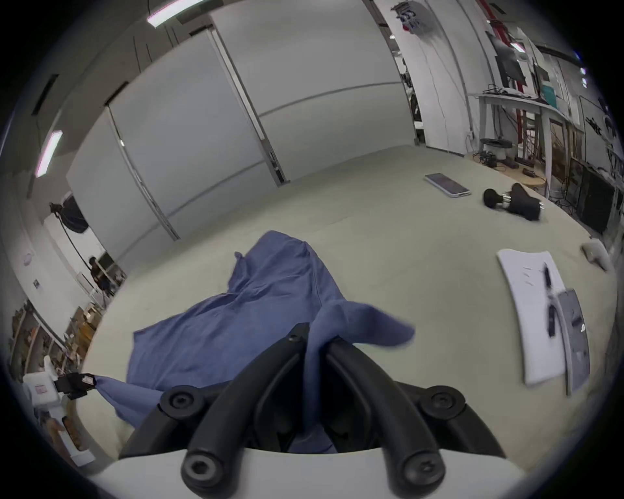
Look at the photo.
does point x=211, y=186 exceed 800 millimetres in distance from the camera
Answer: yes
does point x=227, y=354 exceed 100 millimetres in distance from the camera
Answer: yes
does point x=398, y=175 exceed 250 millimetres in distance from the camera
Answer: yes
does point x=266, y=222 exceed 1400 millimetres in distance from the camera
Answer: no
